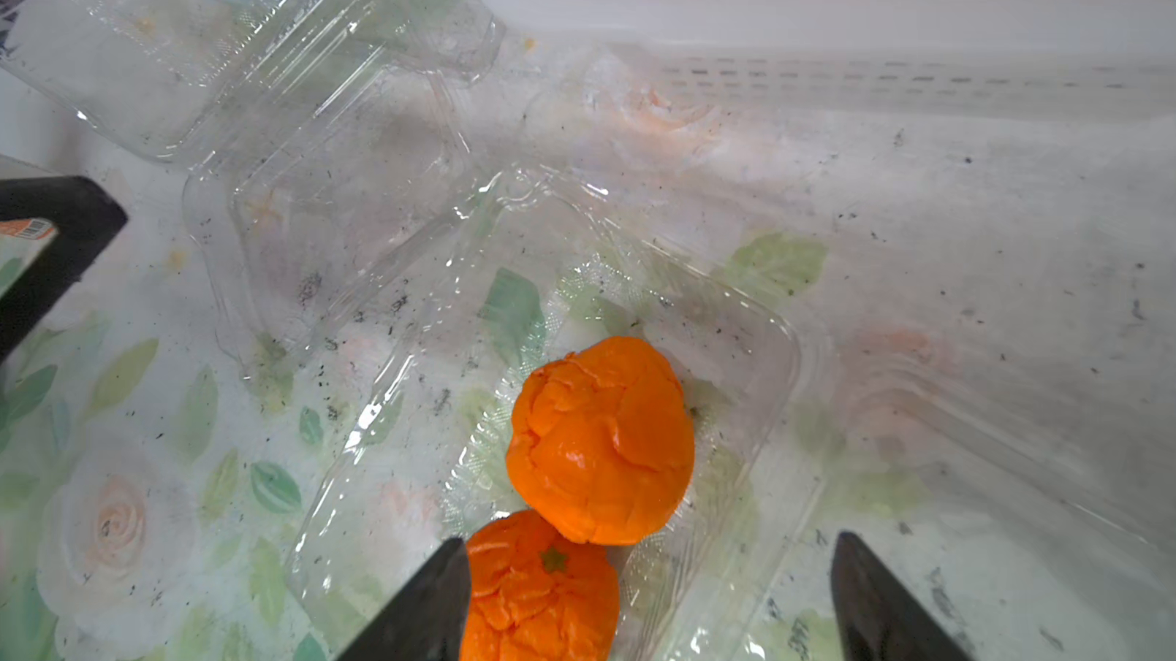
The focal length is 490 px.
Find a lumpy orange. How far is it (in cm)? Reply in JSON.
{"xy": [603, 429], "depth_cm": 16.2}
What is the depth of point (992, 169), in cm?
19.3
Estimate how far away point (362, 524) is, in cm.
22.8
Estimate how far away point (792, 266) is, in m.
0.204
